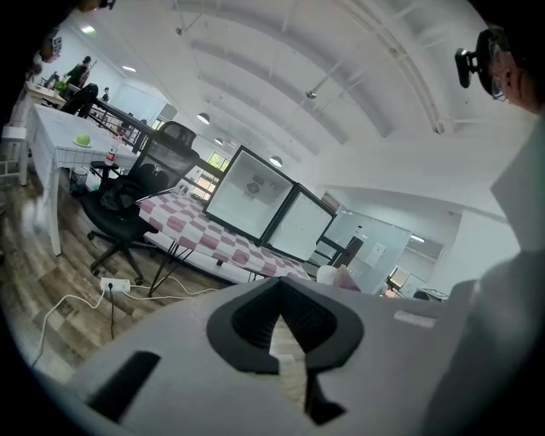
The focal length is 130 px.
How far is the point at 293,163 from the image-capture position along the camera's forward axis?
4926 mm

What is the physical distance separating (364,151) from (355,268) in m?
3.225

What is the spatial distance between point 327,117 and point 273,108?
1.559m

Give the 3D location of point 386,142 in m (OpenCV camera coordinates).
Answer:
(2.336, -1.568, 1.969)

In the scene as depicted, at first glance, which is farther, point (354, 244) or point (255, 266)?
point (354, 244)

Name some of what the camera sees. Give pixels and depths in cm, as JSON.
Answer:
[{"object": "fridge", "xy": [255, 196], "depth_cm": 99.1}]

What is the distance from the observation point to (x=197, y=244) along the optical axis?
0.570 metres

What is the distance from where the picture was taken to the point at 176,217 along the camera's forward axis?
544 millimetres

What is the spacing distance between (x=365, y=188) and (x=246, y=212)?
2.297 m

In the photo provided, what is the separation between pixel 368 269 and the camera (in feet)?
9.794

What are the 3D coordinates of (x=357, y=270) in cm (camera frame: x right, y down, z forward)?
(242.5, 156.8, 325.7)

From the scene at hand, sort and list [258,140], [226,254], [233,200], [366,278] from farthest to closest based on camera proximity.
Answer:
[258,140] → [366,278] → [233,200] → [226,254]

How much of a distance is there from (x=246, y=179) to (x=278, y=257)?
2.060 feet

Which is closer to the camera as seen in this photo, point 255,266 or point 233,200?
point 255,266

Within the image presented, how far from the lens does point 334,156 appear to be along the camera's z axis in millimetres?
3441

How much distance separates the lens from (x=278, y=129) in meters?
3.826

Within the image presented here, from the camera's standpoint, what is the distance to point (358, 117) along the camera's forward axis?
6.861ft

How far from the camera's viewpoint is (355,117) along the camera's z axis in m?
2.137
